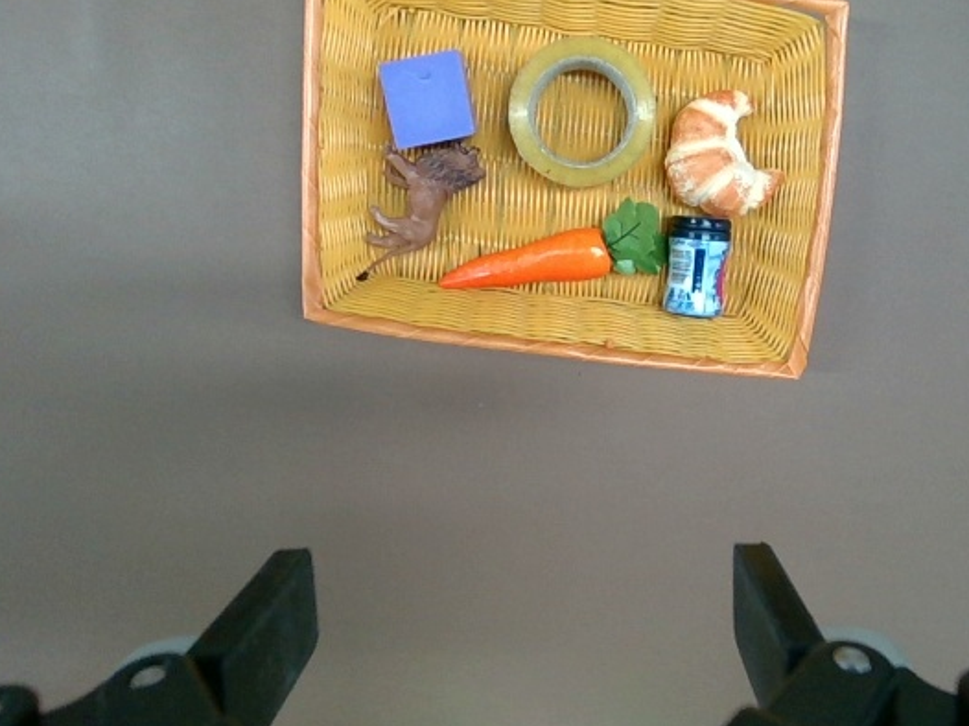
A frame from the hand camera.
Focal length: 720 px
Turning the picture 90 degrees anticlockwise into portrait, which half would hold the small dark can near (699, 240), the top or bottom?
top
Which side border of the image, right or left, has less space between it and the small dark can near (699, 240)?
right
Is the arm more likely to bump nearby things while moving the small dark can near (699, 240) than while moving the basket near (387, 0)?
no
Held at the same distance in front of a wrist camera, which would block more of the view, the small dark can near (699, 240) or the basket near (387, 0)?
the basket
